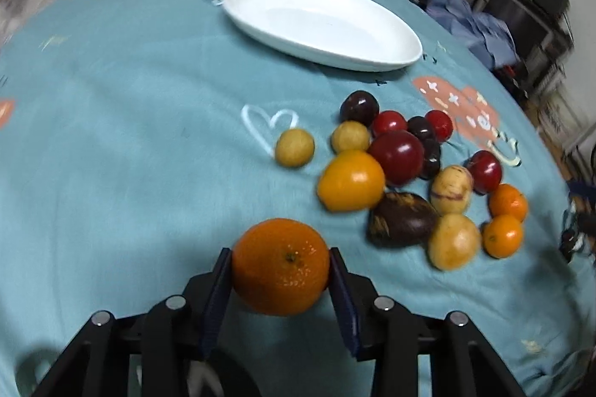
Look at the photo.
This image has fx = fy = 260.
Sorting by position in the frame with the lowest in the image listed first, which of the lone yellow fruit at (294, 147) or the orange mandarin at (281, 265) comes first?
the orange mandarin
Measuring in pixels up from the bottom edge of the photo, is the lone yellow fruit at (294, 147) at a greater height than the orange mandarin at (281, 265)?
yes
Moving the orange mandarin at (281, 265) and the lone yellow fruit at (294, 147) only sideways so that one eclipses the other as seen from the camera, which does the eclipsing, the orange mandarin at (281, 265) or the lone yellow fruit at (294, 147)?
the orange mandarin
